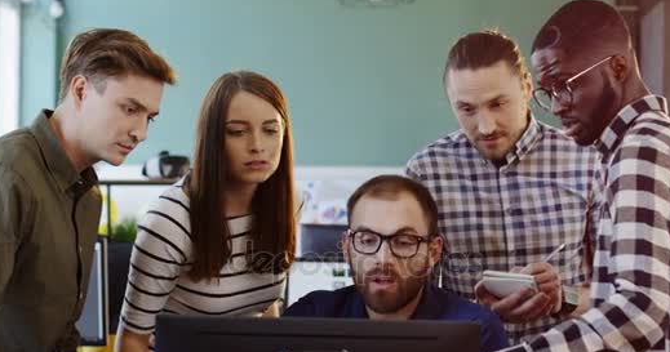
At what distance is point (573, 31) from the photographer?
148 centimetres

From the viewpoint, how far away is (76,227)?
5.63ft

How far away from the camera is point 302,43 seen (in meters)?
6.18

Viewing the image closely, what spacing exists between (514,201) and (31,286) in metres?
1.00

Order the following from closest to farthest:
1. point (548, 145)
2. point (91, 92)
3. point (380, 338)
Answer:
point (380, 338), point (91, 92), point (548, 145)

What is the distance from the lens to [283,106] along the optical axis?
1918mm

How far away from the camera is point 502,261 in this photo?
2.02 metres

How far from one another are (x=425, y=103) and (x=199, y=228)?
4.28m

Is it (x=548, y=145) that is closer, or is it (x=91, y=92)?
(x=91, y=92)

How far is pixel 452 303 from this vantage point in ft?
5.88

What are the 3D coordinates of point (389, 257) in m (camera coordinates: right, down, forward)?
(0.10, 0.15, 1.77)

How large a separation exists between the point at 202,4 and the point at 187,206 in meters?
4.64

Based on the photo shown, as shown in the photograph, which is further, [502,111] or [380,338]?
[502,111]

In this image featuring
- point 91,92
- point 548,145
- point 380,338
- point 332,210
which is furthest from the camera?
point 332,210

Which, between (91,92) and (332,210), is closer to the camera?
(91,92)

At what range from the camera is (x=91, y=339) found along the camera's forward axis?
290cm

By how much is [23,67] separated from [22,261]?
5.13m

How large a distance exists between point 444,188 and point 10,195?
3.02ft

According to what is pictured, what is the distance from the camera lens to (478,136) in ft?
6.43

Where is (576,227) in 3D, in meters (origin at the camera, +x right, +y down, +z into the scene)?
(0.50, 0.11, 1.98)

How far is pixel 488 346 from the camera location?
1.67 m

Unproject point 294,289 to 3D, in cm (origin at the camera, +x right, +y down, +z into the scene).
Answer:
(-12, 35, 298)

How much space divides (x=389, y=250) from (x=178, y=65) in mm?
4724
